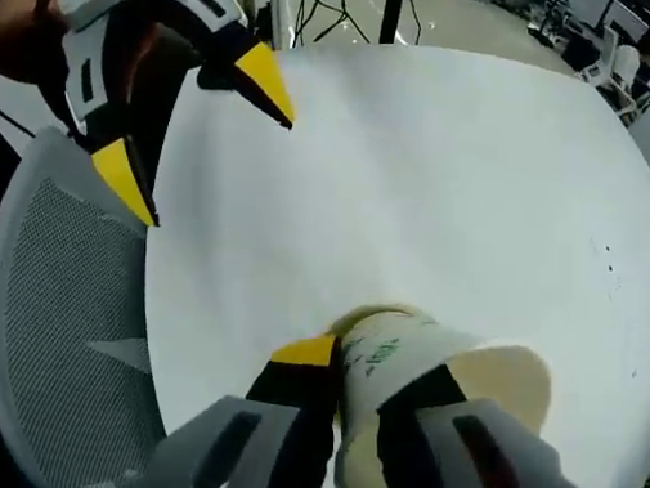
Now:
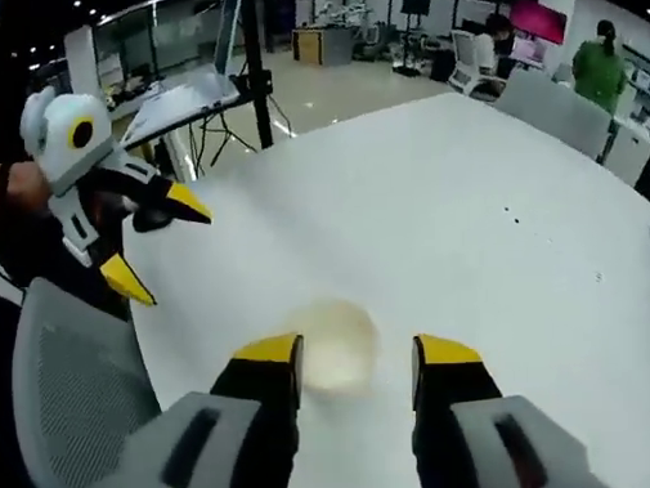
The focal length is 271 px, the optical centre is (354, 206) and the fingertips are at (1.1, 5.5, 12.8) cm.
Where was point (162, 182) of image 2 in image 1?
[239, 38]
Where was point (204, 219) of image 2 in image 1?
[277, 114]
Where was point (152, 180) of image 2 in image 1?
[224, 29]
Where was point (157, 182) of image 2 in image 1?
[231, 34]
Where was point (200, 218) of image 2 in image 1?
[273, 110]
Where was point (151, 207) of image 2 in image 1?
[214, 71]
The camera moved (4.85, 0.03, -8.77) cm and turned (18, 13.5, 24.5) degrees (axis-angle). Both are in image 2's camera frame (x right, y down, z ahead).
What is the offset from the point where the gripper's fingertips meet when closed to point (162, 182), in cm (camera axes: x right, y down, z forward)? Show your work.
Same point in image 1: (239, 38)
Lens distortion: too large to triangulate
Depth ≈ 20.7 cm
Right of the camera ≈ -18.0 cm
Down from the camera ≈ -2.3 cm
Offset = (right, down, depth) - fingertips = (-18.0, -2.3, 20.7) - (1.1, 5.5, 12.8) = (-19.1, -7.8, 7.9) cm
Is that point where the fingertips would close? no
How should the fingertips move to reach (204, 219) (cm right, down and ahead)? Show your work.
Same point in image 1: (277, 114)
Lens distortion: too large to triangulate
Depth ≈ 22.1 cm
Right of the camera ≈ -13.8 cm
Down from the camera ≈ 1.2 cm
Offset = (right, down, depth) - fingertips = (-13.8, 1.2, 22.1) - (1.1, 5.5, 12.8) = (-14.9, -4.3, 9.3) cm
Is that point where the fingertips would close? no
